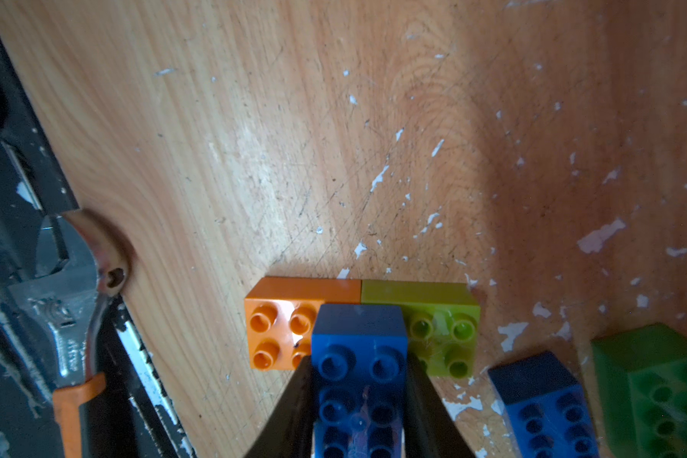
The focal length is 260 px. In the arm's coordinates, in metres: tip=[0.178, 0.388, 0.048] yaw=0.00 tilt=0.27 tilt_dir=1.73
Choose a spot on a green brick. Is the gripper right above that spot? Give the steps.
Green brick: pixel (656, 378)
Where the gripper would land: (362, 370)
Offset right in the picture ≈ 0.118 m
Offset up in the picture ≈ -0.007 m
Picture right, in the arm's axes = (cos(yaw), sin(yaw)) = (cos(0.00), sin(0.00)) = (1.000, 0.000)
Picture up, in the arm's axes = (-sin(yaw), cos(yaw)) = (0.000, 1.000)
Move = offset right × picture right + offset up × picture up = 0.118 × (1.000, 0.000) + (-0.007) × (0.000, 1.000) = (0.118, -0.007) m
New position = tip + move = (0.178, 0.388) + (0.118, -0.007) = (0.296, 0.381) m
Length of the move = √(0.118² + (-0.007)²) = 0.118 m
Lined up (within 0.02 m)? 0.118 ≥ 0.02, so no
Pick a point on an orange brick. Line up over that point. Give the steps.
Orange brick: pixel (284, 302)
Where the gripper would land: (362, 370)
Offset right in the picture ≈ -0.033 m
Offset up in the picture ≈ 0.017 m
Picture right, in the arm's axes = (cos(yaw), sin(yaw)) = (cos(0.00), sin(0.00)) = (1.000, 0.000)
Picture up, in the arm's axes = (-sin(yaw), cos(yaw)) = (0.000, 1.000)
Move = offset right × picture right + offset up × picture up = -0.033 × (1.000, 0.000) + 0.017 × (0.000, 1.000) = (-0.033, 0.017) m
New position = tip + move = (0.178, 0.388) + (-0.033, 0.017) = (0.145, 0.405) m
Length of the move = √((-0.033)² + 0.017²) = 0.037 m
Lined up already (within 0.02 m)? 0.037 ≥ 0.02, so no
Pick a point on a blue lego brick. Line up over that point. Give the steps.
Blue lego brick: pixel (539, 391)
Where the gripper would land: (362, 370)
Offset right in the picture ≈ 0.076 m
Offset up in the picture ≈ -0.018 m
Picture right, in the arm's axes = (cos(yaw), sin(yaw)) = (cos(0.00), sin(0.00)) = (1.000, 0.000)
Picture up, in the arm's axes = (-sin(yaw), cos(yaw)) = (0.000, 1.000)
Move = offset right × picture right + offset up × picture up = 0.076 × (1.000, 0.000) + (-0.018) × (0.000, 1.000) = (0.076, -0.018) m
New position = tip + move = (0.178, 0.388) + (0.076, -0.018) = (0.254, 0.370) m
Length of the move = √(0.076² + (-0.018)²) = 0.078 m
Lined up already (within 0.02 m)? 0.078 ≥ 0.02, so no
